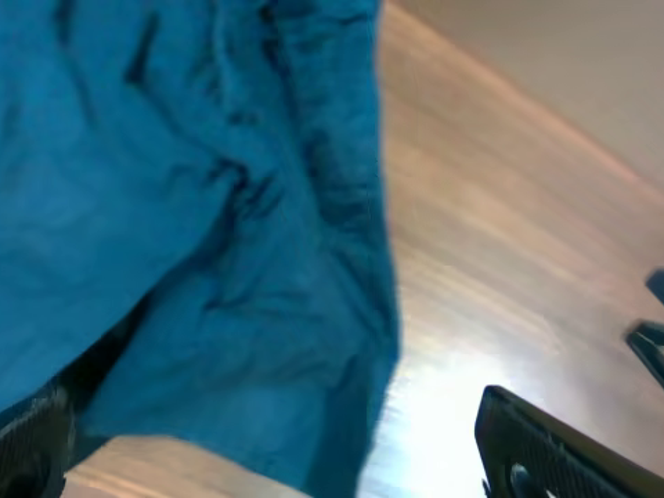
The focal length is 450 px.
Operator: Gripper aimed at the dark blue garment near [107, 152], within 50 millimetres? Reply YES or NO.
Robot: NO
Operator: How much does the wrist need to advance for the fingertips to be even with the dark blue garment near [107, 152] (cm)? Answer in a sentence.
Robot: The along-axis distance from the fingertips to the dark blue garment near [107, 152] works out to 16.8 centimetres.
